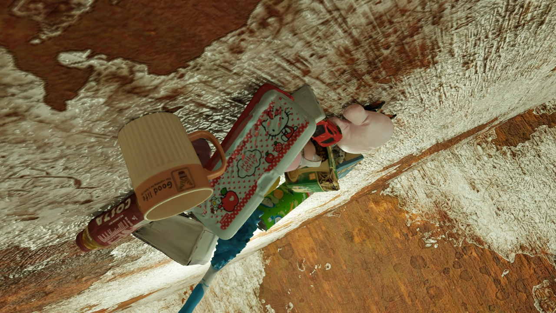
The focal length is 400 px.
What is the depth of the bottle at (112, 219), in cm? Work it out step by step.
Opposite edges: (77, 246), (139, 209)
Actual size ~ 12.5 cm
Apparent size = sqrt((139 - 77)**2 + (246 - 209)**2) = 72 px
Depth = focal length * actual size / apparent size = 400 * 12.5 / 72 = 69.4 cm
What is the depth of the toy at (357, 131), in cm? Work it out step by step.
Opposite edges: (328, 119), (390, 119)
Actual size ~ 12.6 cm
Apparent size = 390 - 328 = 62 px
Depth = focal length * actual size / apparent size = 400 * 12.6 / 62 = 81.3 cm
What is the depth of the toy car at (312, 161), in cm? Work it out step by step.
Opposite edges: (289, 166), (333, 161)
Actual size ~ 10.5 cm
Apparent size = sqrt((333 - 289)**2 + (166 - 161)**2) = 44 px
Depth = focal length * actual size / apparent size = 400 * 10.5 / 44 = 95.5 cm
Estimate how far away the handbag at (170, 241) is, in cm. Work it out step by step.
Opposite edges: (146, 224), (207, 262)
Actual size ~ 14.7 cm
Apparent size = sqrt((207 - 146)**2 + (262 - 224)**2) = 72 px
Depth = focal length * actual size / apparent size = 400 * 14.7 / 72 = 81.7 cm
